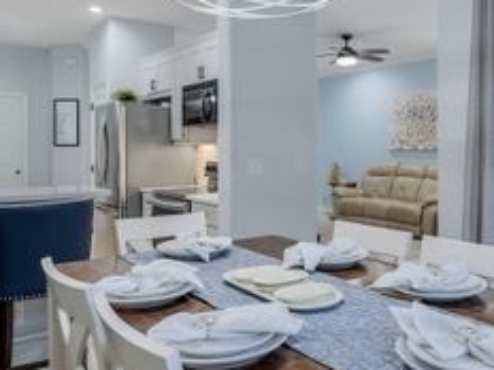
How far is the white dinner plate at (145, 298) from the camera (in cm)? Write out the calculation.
Edges: (104, 296), (196, 288)
True span ~ 26.7 cm
Apparent span = sqrt((196 - 104)**2 + (296 - 288)**2) = 92 px
Focal length ~ 540 px
Distance = focal length * true span / apparent span = 540 * 26.7 / 92 = 156.7 cm
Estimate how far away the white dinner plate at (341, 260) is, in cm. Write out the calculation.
Edges: (318, 263), (366, 259)
True span ~ 17.5 cm
Apparent span = sqrt((366 - 318)**2 + (263 - 259)**2) = 48 px
Distance = focal length * true span / apparent span = 540 * 17.5 / 48 = 196.9 cm
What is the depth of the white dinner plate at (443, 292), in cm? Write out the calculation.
Edges: (401, 293), (488, 284)
True span ~ 26.3 cm
Apparent span = sqrt((488 - 401)**2 + (293 - 284)**2) = 87 px
Distance = focal length * true span / apparent span = 540 * 26.3 / 87 = 163.2 cm
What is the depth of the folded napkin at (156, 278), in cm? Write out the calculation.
Edges: (96, 283), (198, 275)
True span ~ 31.8 cm
Apparent span = sqrt((198 - 96)**2 + (283 - 275)**2) = 102 px
Distance = focal length * true span / apparent span = 540 * 31.8 / 102 = 168.4 cm
